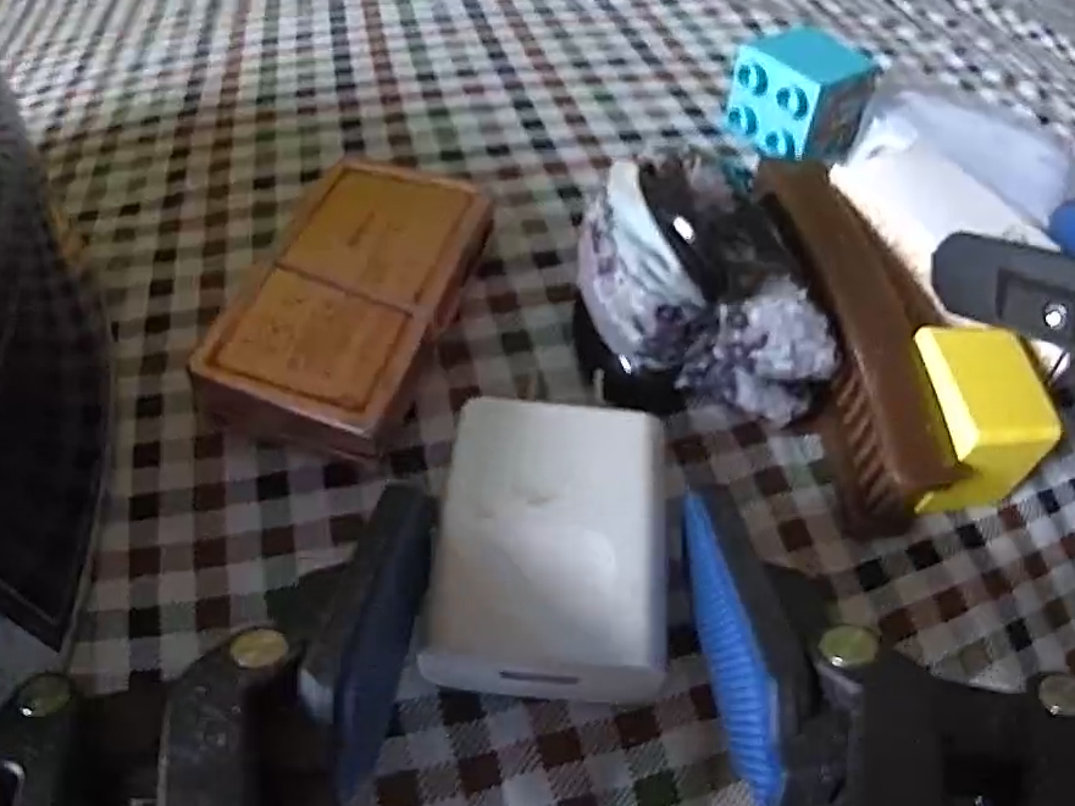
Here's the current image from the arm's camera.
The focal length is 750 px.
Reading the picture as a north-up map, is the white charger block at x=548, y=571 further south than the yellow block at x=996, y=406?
yes
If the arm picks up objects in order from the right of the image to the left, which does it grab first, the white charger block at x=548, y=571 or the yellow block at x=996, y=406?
the yellow block
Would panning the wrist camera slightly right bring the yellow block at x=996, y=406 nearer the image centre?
yes
